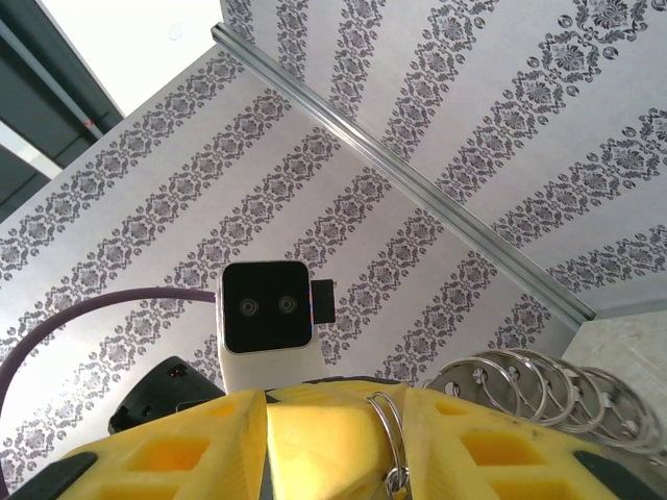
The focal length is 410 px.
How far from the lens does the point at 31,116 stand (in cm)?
263.9

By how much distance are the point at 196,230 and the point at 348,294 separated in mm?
314

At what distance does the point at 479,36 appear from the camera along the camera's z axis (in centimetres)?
50.2

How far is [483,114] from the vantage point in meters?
0.59

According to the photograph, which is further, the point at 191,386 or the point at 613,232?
the point at 613,232

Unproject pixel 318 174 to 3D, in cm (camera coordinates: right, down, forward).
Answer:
(-3.1, -16.2, 83.4)

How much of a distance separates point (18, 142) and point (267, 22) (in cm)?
178.2

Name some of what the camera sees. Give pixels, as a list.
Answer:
- split ring (388, 427)

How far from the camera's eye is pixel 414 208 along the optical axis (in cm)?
83.3

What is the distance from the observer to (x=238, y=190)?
81.0 cm

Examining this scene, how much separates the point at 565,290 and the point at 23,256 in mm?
1011

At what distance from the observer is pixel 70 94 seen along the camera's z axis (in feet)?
9.00

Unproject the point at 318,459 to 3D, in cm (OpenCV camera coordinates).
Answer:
(-0.4, 5.5, 10.8)

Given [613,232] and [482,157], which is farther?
[482,157]

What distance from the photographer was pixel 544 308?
0.80 meters

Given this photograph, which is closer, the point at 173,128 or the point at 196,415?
the point at 196,415

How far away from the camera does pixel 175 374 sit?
24.4cm

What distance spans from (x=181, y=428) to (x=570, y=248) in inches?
29.40
